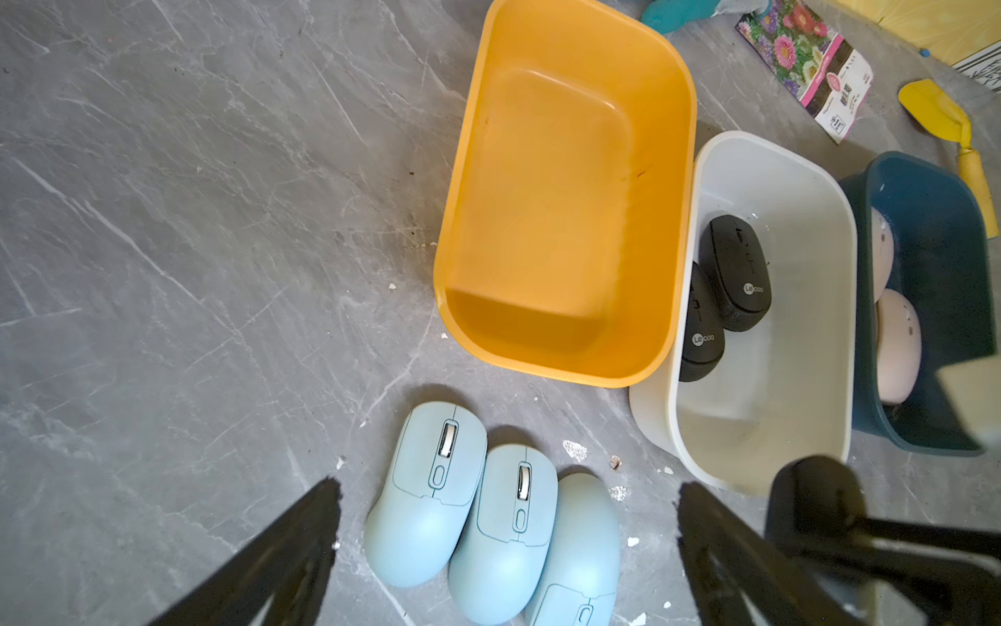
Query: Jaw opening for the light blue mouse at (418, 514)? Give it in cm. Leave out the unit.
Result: 5.3
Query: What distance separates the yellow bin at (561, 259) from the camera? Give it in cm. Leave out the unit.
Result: 28.5
